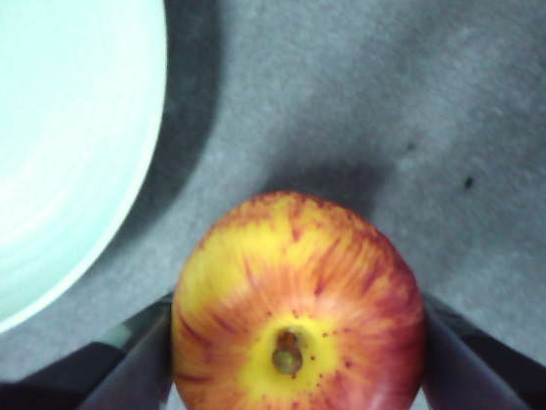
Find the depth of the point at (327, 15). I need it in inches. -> Maybe 6.0 inches.
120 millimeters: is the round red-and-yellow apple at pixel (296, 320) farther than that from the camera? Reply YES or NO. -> NO
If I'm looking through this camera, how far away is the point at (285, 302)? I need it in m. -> It's 0.097 meters away.
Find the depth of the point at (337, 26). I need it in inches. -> The camera is 6.0 inches from the point at (337, 26).
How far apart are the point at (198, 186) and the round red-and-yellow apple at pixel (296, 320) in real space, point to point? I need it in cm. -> Just about 8.1 centimeters.
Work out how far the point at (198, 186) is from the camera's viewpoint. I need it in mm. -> Maybe 165 millimeters.
